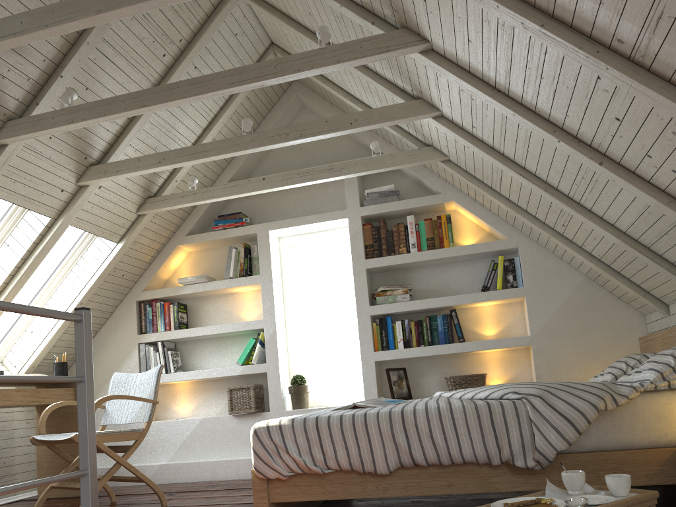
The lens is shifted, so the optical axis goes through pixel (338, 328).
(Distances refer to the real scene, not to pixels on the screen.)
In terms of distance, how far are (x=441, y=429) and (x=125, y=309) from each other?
3245mm

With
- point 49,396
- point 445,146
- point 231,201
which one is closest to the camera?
point 445,146

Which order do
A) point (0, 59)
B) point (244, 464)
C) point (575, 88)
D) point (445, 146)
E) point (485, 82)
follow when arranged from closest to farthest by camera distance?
point (575, 88)
point (485, 82)
point (0, 59)
point (445, 146)
point (244, 464)

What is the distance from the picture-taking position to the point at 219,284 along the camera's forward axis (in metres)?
4.34

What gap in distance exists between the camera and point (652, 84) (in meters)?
1.57

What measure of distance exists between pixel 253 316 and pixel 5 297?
1670 millimetres

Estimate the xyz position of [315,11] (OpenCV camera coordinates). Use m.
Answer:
(-0.11, -1.56, 2.86)

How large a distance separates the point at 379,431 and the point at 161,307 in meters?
2.87

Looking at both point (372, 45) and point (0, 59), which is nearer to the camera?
point (372, 45)

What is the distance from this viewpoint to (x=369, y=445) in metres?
2.08

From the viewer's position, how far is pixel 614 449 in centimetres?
195

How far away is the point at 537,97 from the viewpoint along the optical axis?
212 cm

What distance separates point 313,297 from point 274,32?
73.2 inches

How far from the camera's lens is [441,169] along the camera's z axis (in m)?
3.82

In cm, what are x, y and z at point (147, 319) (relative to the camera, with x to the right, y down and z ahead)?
(-147, -7, 449)

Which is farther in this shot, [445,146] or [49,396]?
[49,396]

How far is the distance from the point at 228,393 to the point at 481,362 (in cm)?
181

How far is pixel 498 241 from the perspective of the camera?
12.7 feet

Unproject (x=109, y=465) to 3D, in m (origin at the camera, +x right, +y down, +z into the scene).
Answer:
(-1.74, 1.04, 4.43)

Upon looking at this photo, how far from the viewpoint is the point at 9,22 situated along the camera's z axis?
2065mm

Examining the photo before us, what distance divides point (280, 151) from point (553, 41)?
10.2ft

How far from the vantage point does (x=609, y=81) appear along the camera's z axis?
5.45 feet

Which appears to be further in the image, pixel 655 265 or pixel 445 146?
pixel 445 146
